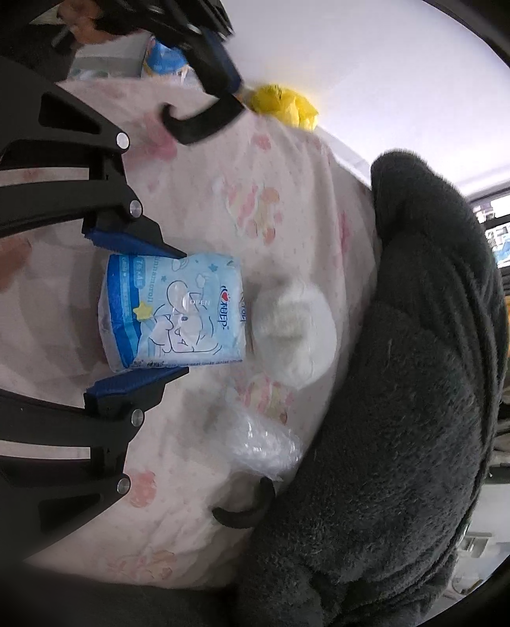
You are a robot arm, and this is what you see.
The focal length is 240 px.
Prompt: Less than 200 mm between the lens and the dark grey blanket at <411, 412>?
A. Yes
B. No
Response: A

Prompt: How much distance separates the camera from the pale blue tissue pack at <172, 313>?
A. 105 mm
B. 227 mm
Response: A

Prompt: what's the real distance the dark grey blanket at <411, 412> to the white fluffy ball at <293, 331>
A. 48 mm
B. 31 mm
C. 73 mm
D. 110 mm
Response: D

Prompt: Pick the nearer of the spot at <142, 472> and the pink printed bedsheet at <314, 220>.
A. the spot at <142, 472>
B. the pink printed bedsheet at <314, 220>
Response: A

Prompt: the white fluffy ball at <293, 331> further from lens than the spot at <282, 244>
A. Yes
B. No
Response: B

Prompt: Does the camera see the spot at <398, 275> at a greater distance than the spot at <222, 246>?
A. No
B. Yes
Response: B

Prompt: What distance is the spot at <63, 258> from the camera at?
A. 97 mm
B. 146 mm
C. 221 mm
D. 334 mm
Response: A

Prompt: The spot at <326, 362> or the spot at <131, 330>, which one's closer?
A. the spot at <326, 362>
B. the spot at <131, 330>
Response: B

